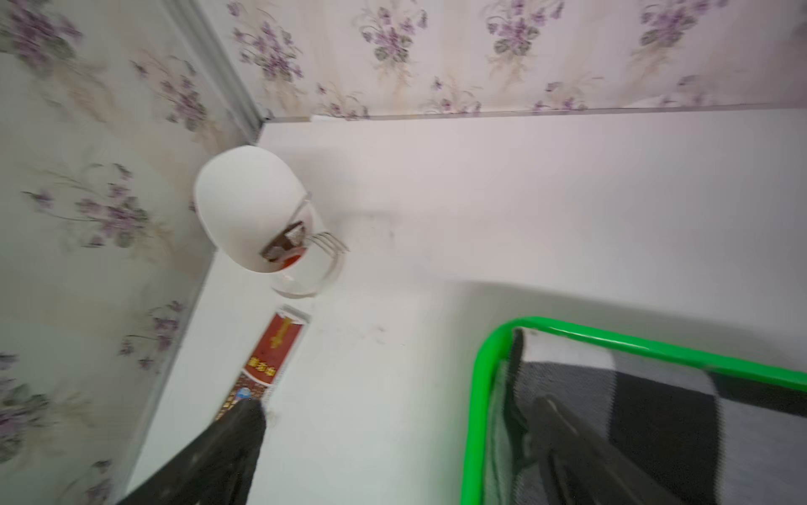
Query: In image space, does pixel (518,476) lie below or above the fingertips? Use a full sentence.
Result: Pixel (518,476) appears below the fingertips in the picture.
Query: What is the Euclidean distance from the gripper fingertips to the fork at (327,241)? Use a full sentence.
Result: Right now, the fork at (327,241) is 30.0 centimeters from the gripper tips.
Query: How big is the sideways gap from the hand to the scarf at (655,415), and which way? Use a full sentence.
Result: The sideways correction needed to align the end effector with the scarf at (655,415) is 20.3 centimeters to the right.
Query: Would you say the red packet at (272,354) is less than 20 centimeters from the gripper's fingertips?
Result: no
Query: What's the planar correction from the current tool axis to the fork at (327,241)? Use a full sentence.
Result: In the gripper's frame, pointing the fingers straight at the fork at (327,241) calls for a shift of 9.7 centimeters to the left and 7.2 centimeters down.
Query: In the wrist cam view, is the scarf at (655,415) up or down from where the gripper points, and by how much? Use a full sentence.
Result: To line the gripper up with the scarf at (655,415) in its own frame, it must move 12.4 centimeters down.
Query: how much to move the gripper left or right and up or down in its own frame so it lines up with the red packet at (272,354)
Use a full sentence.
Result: To center the red packet at (272,354) on the tool axis, the gripper moves 17.4 centimeters to the left and 20.5 centimeters down.
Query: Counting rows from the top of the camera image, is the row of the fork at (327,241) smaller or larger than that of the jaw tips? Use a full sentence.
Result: The row number is smaller for the fork at (327,241).
